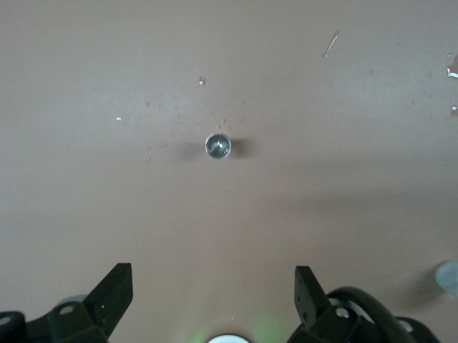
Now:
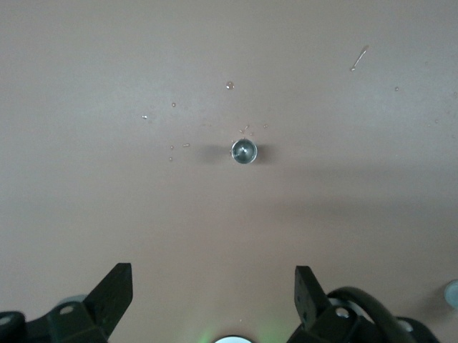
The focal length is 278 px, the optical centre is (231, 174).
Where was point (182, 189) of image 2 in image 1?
[163, 190]
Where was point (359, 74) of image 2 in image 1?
[332, 60]
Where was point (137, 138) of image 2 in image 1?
[113, 141]
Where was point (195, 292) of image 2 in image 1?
[184, 293]
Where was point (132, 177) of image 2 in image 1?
[111, 181]
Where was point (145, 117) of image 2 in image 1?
[119, 119]
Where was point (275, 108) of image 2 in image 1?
[250, 100]
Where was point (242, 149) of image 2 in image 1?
[217, 144]
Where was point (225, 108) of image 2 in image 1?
[199, 104]
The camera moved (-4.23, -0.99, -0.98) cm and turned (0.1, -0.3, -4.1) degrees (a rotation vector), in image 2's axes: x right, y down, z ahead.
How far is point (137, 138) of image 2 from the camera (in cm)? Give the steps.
Same point in image 1: (113, 141)
Lens distortion: small
With the camera's turn undone = (113, 141) rotated by (-0.1, 0.3, 4.1) degrees = (117, 133)
Disparity in x = 117 - 137 = -20 px
Pixels from centre = 117 - 231 = -114 px
Depth = (focal length · move right - pixels from centre · move ahead) / disparity = (278 · (-4.23) - (-114) · (-0.98)) / (-20) = (-1175.94 - 111.72) / (-20) = -1287.66 / (-20) = 64.4 cm
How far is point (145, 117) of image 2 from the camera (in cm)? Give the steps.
Same point in image 1: (119, 119)
Lens distortion: small
With the camera's turn undone = (119, 119) rotated by (-0.1, 0.3, 4.1) degrees = (125, 112)
Disparity in x = 125 - 145 = -20 px
Pixels from centre = 125 - 231 = -106 px
Depth = (focal length · move right - pixels from centre · move ahead) / disparity = (278 · (-4.23) - (-106) · (-0.98)) / (-20) = (-1175.94 - 103.88) / (-20) = -1279.82 / (-20) = 64.0 cm
